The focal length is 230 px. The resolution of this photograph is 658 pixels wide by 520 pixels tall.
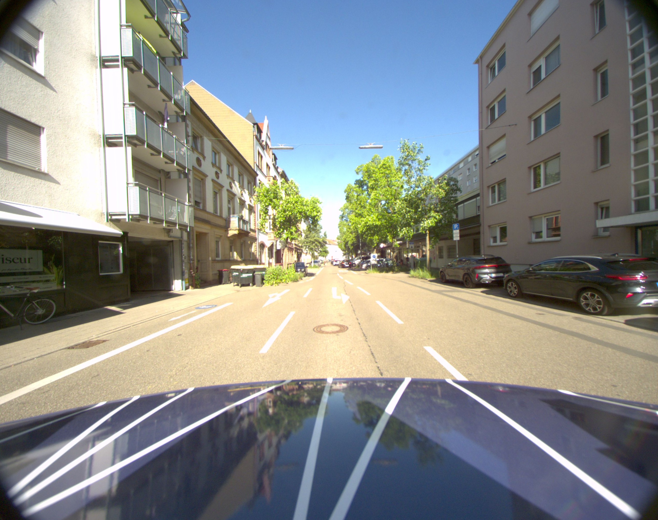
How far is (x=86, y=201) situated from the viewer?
25.7ft

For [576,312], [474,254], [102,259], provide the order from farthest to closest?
[474,254] > [102,259] > [576,312]

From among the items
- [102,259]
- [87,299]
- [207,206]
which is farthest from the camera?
[207,206]

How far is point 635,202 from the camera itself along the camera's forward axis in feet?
27.4

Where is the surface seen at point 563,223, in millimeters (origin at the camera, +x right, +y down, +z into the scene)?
(10986, -1845, 10895)

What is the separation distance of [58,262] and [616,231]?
764 inches

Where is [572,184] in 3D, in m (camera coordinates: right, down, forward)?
(10.95, -3.53, 10.44)

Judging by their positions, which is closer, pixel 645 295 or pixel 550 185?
pixel 645 295

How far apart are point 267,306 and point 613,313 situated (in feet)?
31.6

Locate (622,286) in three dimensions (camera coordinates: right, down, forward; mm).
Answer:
(6681, 555, 5293)

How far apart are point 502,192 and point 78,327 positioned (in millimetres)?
21150

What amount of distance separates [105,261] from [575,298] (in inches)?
594

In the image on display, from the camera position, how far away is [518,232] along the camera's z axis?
44.6ft

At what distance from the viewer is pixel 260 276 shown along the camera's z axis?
14.9 metres

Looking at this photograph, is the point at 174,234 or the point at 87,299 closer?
the point at 87,299

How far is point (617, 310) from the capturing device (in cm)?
534

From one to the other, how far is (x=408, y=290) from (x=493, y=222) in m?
8.93

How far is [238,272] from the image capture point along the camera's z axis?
14343 mm

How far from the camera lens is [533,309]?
7351 mm

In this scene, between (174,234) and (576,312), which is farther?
(174,234)

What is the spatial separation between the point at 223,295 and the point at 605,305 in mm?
14021

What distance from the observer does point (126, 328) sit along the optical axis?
254 inches

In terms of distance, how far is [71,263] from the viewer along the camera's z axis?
23.9 feet
